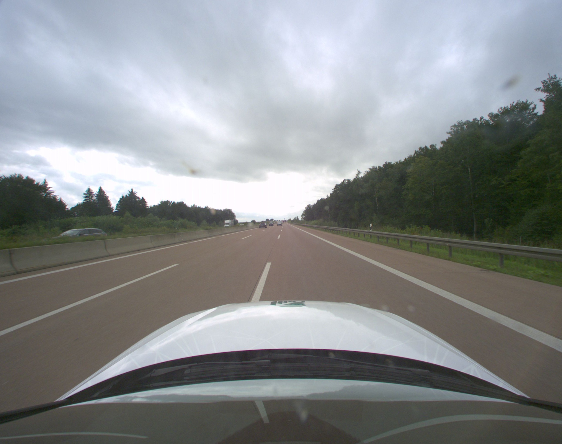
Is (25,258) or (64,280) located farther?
(25,258)

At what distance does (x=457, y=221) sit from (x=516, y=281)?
201ft

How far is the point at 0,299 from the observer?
437cm

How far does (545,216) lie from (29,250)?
46.6 m

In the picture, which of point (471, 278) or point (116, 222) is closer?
point (471, 278)

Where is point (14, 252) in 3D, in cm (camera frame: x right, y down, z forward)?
(-888, 103, 691)

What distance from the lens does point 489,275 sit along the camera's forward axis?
5678mm

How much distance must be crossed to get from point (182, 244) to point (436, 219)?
6360 centimetres

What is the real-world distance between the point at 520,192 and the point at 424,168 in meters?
18.2

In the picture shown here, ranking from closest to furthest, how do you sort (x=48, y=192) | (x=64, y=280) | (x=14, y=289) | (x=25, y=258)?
1. (x=14, y=289)
2. (x=64, y=280)
3. (x=25, y=258)
4. (x=48, y=192)

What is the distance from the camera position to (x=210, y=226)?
2582cm

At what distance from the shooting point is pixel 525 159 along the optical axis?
32857mm

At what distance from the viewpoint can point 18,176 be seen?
64289 mm

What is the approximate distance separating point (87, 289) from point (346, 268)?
693 cm

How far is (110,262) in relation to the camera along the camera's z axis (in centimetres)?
858

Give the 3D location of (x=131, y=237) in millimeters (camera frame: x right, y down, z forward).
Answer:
(-8922, 972, 12192)

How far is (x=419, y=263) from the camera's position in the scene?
23.9ft

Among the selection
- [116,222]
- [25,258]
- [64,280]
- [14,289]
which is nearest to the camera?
[14,289]

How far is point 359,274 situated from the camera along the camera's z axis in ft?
19.6

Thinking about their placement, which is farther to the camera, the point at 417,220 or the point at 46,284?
the point at 417,220

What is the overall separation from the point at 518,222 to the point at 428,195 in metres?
17.0

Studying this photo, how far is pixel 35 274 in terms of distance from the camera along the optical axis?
22.2 feet

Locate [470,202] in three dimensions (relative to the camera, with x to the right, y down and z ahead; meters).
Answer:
(47.19, -4.59, 53.44)
